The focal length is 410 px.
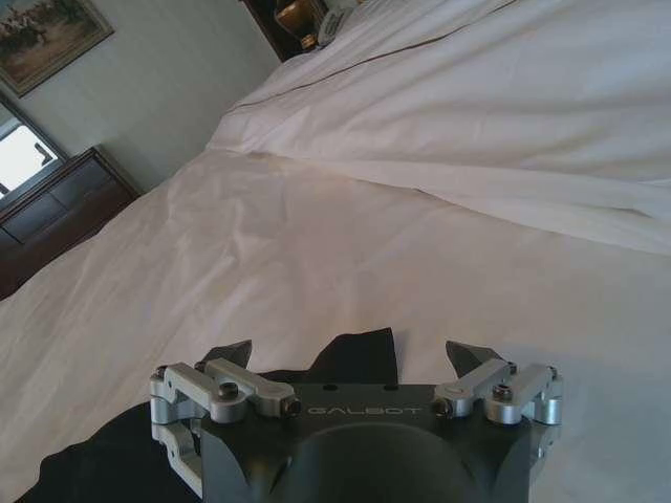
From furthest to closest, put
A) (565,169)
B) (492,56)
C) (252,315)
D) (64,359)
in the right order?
(64,359)
(252,315)
(492,56)
(565,169)

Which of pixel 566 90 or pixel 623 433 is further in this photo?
pixel 566 90

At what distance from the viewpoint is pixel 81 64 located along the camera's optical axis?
9.394 feet

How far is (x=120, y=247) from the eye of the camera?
3.201 feet

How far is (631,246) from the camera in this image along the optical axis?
221mm

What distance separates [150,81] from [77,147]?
727 millimetres

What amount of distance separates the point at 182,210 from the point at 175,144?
2.69 m

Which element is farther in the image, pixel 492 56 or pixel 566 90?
pixel 492 56

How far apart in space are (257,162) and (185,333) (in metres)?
0.54

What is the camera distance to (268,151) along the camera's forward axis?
861 millimetres

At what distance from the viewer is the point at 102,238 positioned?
1.22 meters

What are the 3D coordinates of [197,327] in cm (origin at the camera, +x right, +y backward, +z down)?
(-14.4, -44.5, 7.9)

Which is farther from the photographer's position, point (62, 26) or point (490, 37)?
point (62, 26)

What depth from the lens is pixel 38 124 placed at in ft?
9.39

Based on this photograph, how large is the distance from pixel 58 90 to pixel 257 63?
4.768ft

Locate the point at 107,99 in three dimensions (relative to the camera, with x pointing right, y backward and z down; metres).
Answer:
(-1.637, -2.984, -1.146)

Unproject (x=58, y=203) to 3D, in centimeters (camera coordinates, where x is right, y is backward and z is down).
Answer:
(-177.0, -264.4, -33.4)

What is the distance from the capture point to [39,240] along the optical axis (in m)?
2.66

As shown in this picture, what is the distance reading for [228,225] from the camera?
0.65 meters

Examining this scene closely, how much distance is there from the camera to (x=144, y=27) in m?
2.95

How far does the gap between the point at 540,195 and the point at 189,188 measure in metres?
0.88

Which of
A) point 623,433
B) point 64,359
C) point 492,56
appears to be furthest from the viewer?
point 64,359

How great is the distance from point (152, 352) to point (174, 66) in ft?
10.46
